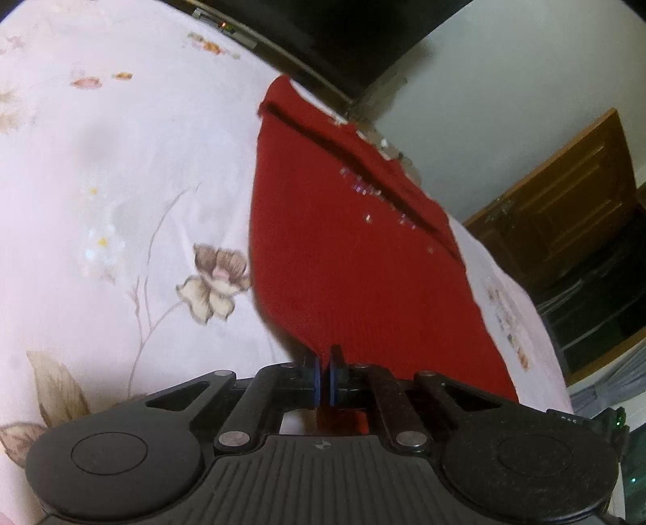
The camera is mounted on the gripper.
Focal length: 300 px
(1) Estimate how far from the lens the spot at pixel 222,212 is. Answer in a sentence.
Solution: The camera is 18 centimeters from the spot at pixel 222,212.
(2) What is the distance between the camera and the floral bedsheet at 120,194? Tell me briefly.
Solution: Estimated at 13 centimeters.
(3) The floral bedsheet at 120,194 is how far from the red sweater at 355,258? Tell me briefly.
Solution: Looks like 19 centimeters.
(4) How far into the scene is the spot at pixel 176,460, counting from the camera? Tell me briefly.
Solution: Roughly 5 centimeters from the viewpoint.
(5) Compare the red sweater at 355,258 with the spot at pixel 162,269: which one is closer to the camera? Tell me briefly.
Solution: Going with the spot at pixel 162,269.
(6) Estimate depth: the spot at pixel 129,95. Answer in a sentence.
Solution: It's 17 centimeters away.
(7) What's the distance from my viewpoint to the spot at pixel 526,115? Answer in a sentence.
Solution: That's 111 centimeters.
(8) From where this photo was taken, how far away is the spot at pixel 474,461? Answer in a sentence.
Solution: The depth is 5 centimeters.
